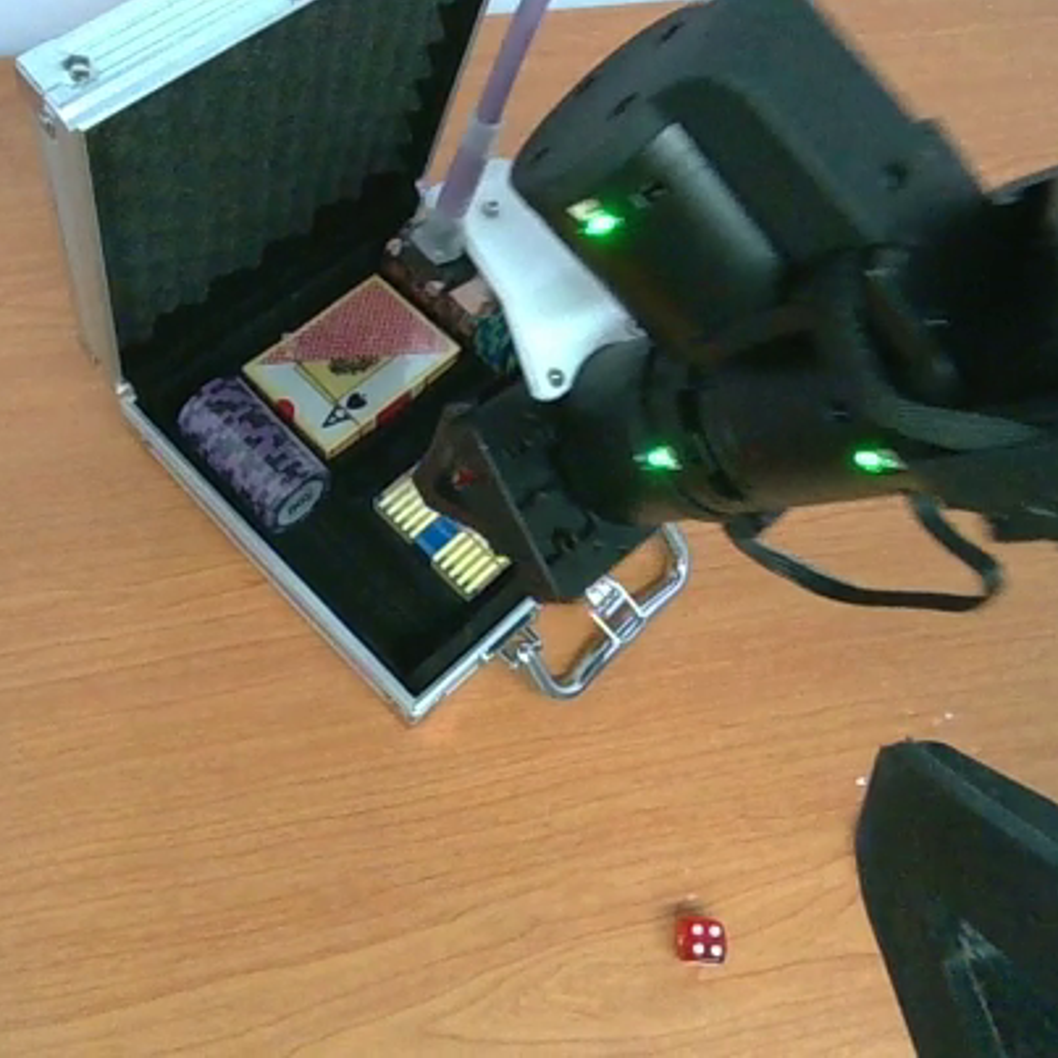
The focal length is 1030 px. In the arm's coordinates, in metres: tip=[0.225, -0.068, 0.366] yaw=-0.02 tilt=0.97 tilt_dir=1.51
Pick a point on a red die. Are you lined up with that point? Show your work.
Red die: pixel (699, 938)
Spot straight below the gripper: (346, 984)
Offset right in the picture ≈ 0.138 m
Offset up in the picture ≈ 0.016 m
Picture right, in the arm's axes = (cos(yaw), sin(yaw)) = (cos(-0.02), sin(-0.02)) = (1.000, -0.020)
Picture up, in the arm's axes = (-sin(yaw), cos(yaw)) = (0.020, 1.000)
Move = offset right × picture right + offset up × picture up = 0.138 × (1.000, -0.020) + 0.016 × (0.020, 1.000) = (0.138, 0.013) m
New position = tip + move = (0.225, -0.068) + (0.138, 0.013) = (0.363, -0.055) m
Length of the move = √(0.138² + 0.013²) = 0.139 m
Lined up (within 0.02 m)? 0.139 ≥ 0.02, so no
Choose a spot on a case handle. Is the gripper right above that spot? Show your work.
Case handle: pixel (618, 610)
Spot straight below the gripper: (346, 984)
Offset right in the picture ≈ 0.121 m
Offset up in the picture ≈ 0.152 m
Picture right, in the arm's axes = (cos(yaw), sin(yaw)) = (cos(-0.02), sin(-0.02)) = (1.000, -0.020)
Picture up, in the arm's axes = (-sin(yaw), cos(yaw)) = (0.020, 1.000)
Move = offset right × picture right + offset up × picture up = 0.121 × (1.000, -0.020) + 0.152 × (0.020, 1.000) = (0.124, 0.150) m
New position = tip + move = (0.225, -0.068) + (0.124, 0.150) = (0.349, 0.082) m
Length of the move = √(0.124² + 0.150²) = 0.195 m
Lined up (within 0.02 m)? 0.195 ≥ 0.02, so no
